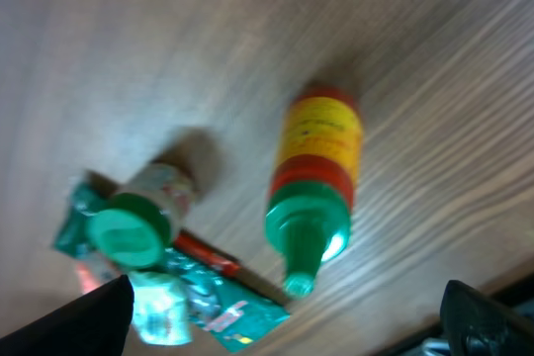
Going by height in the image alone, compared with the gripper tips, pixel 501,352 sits lower.
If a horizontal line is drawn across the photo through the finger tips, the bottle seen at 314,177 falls above it.
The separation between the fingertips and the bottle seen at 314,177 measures 6.6 cm.
